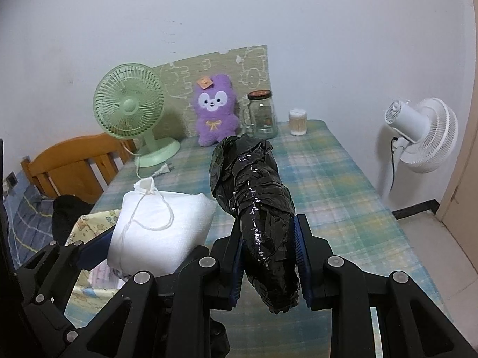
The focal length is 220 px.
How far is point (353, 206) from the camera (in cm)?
38.3
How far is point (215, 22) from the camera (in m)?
0.557
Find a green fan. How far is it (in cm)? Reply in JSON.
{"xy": [129, 94], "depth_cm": 45.5}
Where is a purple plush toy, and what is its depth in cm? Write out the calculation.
Pixel: (214, 103)
Edge pixels: (195, 113), (234, 106)
Size in the image = sqrt((234 - 195)^2 + (113 - 106)^2) = 40 px
Real size ≈ 12.4 cm
Depth = focal length * real size / size in the image = 220 * 12.4 / 40 = 68.2 cm
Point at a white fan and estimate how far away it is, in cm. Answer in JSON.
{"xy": [428, 127], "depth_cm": 59.1}
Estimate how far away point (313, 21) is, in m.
0.582
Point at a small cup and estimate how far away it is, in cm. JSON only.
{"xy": [298, 116], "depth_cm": 63.1}
